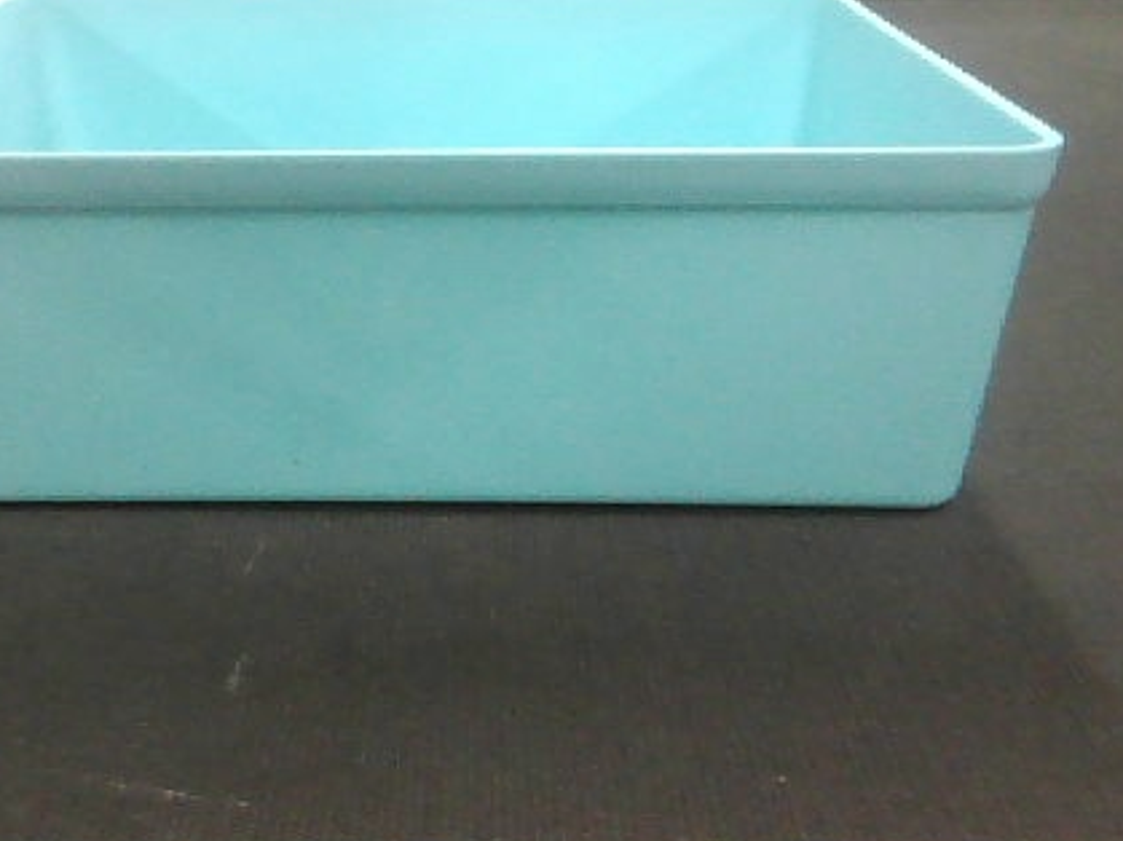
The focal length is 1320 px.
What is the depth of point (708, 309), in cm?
32.3
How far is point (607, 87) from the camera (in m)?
0.53
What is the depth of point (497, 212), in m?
0.31
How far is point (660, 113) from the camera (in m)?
0.53
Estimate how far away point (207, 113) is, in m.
0.54
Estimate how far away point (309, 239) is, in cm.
32.0
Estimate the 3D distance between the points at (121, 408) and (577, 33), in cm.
26.9
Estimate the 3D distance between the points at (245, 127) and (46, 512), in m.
0.23
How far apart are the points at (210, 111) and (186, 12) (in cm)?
4.0
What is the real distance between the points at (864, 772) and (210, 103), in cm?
38.0
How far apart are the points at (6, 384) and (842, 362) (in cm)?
21.2
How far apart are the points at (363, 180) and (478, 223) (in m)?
0.03
